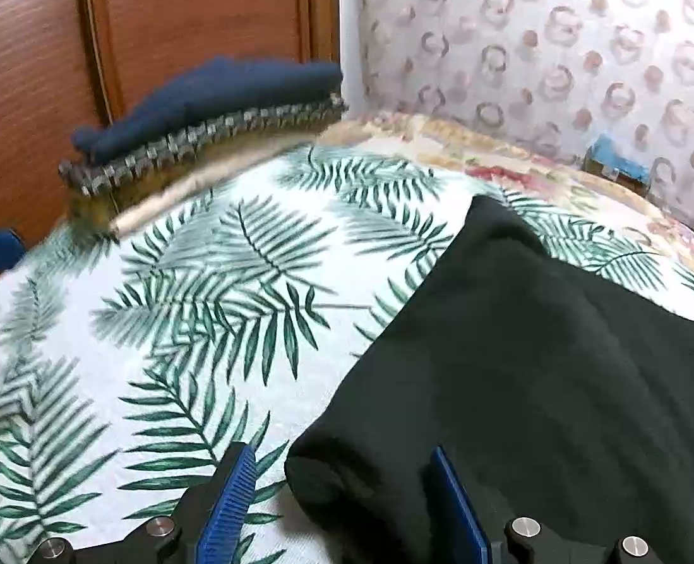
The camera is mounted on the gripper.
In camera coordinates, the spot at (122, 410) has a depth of 0.153 metres.
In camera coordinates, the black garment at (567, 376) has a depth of 0.132 metres.
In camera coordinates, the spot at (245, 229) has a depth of 0.271 metres.
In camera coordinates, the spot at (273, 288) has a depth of 0.215 metres.
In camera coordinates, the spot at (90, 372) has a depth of 0.171 metres.
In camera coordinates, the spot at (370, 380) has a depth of 0.134 metres.
